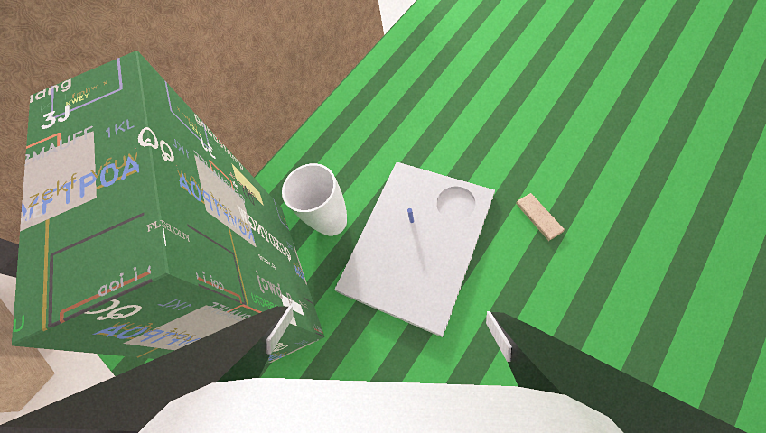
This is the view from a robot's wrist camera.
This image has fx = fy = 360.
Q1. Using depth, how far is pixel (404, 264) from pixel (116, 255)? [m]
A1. 0.255 metres.

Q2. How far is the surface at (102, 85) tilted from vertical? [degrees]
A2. 90 deg.

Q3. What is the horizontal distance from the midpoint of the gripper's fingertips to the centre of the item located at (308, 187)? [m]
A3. 0.182 metres.

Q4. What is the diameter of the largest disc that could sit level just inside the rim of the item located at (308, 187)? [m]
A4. 0.050 metres.

